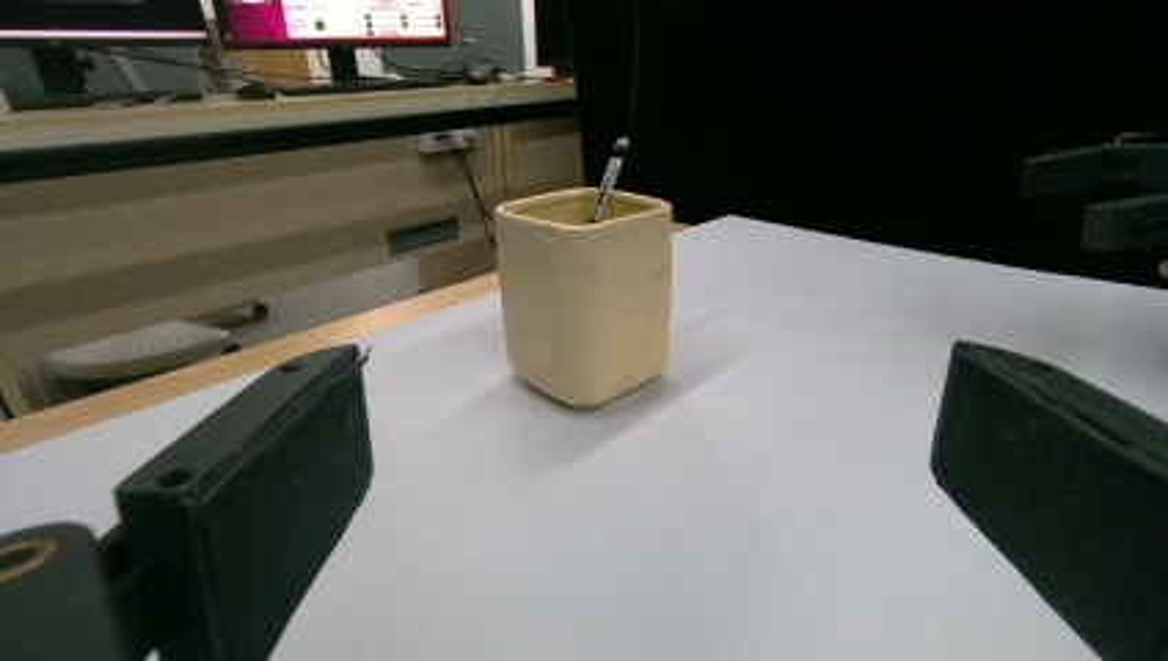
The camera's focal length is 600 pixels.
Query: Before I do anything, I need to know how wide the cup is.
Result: approximately 9.7 centimeters
